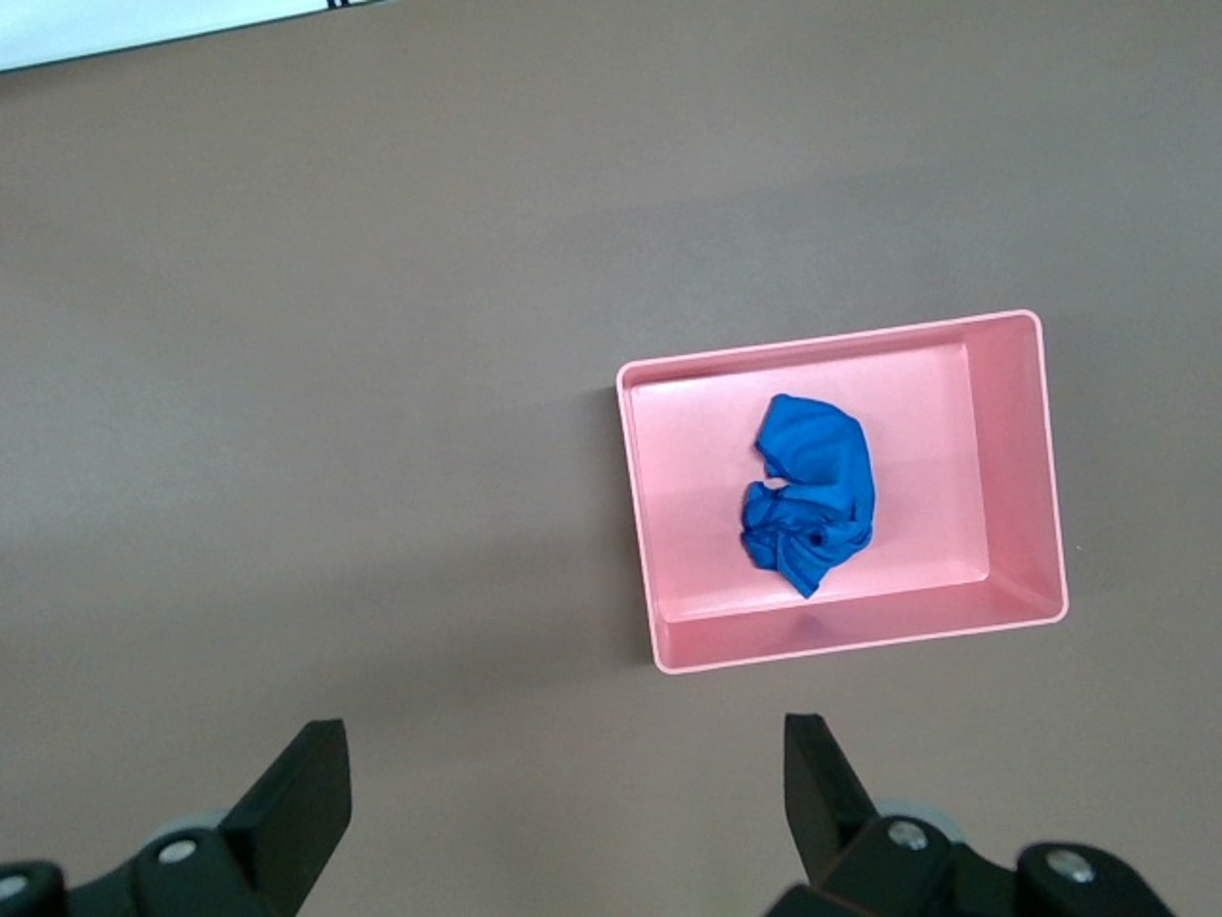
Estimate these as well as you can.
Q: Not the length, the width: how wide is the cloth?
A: Roughly 10.6 cm
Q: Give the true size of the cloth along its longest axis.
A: Roughly 16.0 cm
